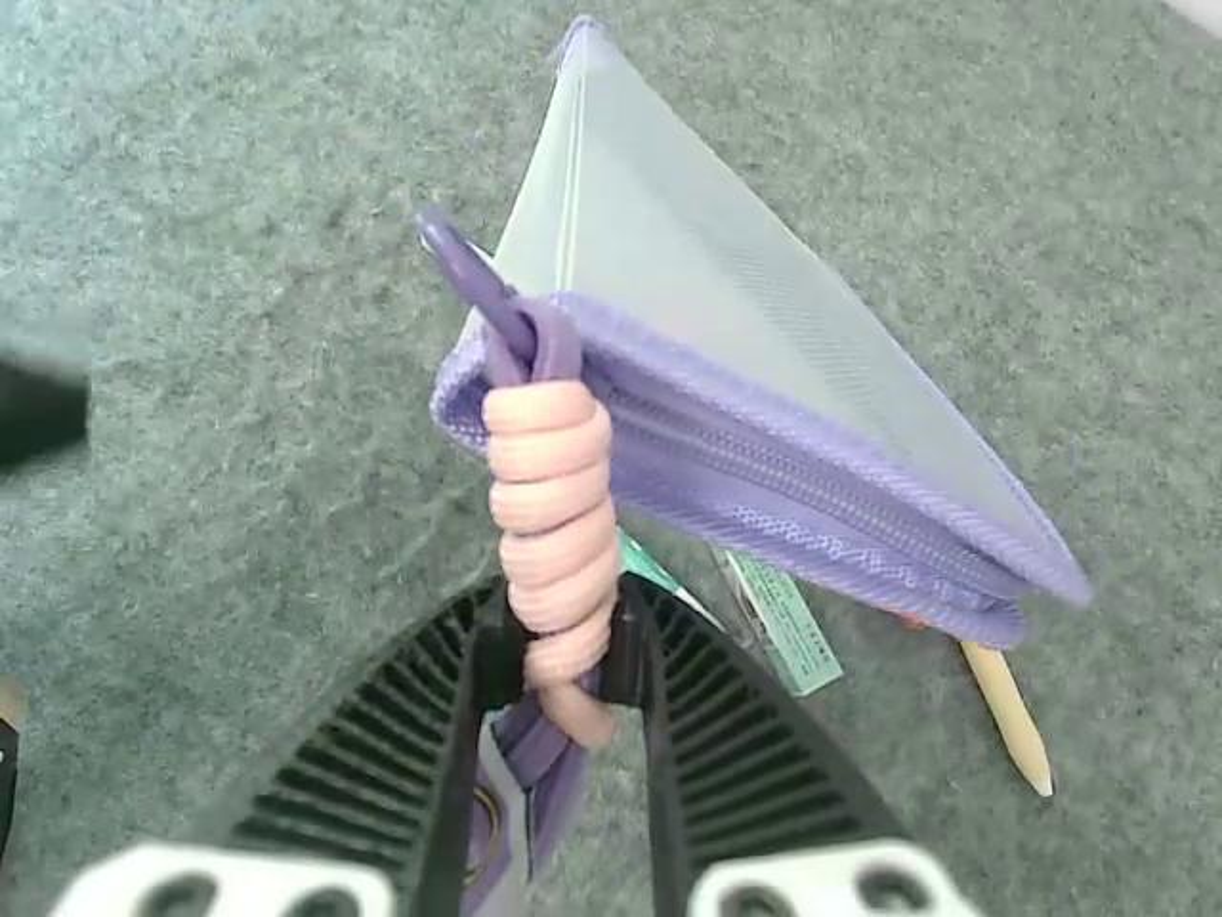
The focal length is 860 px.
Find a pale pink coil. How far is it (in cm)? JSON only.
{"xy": [548, 428], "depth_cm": 10.7}
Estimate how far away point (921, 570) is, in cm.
16.1
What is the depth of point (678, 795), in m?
0.088
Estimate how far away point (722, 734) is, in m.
0.096
